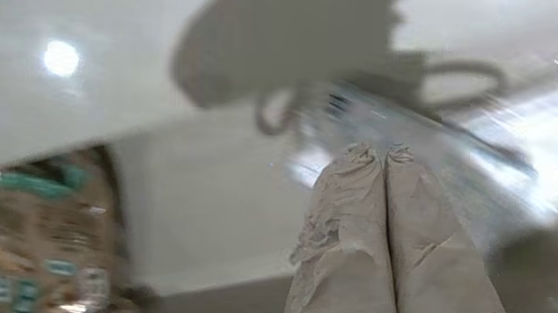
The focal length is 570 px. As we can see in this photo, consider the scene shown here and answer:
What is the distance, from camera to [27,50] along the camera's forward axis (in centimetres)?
32.5

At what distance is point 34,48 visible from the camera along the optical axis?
0.324 meters

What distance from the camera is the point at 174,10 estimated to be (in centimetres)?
29.9

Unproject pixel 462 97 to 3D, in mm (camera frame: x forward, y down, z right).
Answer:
(490, -52, 163)

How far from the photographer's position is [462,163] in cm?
44.8

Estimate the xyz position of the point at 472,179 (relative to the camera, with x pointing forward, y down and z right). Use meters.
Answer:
(0.447, 0.019, 0.158)

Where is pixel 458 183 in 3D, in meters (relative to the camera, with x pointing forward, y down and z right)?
(0.451, 0.022, 0.148)

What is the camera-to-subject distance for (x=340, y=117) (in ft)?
1.577

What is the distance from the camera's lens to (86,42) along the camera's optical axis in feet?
1.037

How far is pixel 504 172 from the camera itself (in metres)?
0.437

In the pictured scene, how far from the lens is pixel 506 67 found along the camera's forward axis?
0.473 m

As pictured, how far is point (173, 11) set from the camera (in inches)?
11.79
